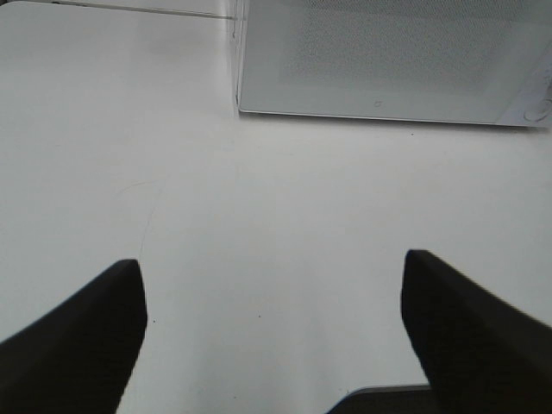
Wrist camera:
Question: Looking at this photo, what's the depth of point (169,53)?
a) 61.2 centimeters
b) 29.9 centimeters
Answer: a

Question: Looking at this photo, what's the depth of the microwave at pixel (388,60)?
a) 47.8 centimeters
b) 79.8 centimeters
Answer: a

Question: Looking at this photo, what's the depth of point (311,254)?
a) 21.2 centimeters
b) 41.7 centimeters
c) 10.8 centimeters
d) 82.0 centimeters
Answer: b

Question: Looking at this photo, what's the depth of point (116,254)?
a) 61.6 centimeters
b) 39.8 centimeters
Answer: b

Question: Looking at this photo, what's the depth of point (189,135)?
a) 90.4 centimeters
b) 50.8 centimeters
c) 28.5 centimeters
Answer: b

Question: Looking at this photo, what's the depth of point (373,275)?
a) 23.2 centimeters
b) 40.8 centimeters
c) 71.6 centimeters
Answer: b

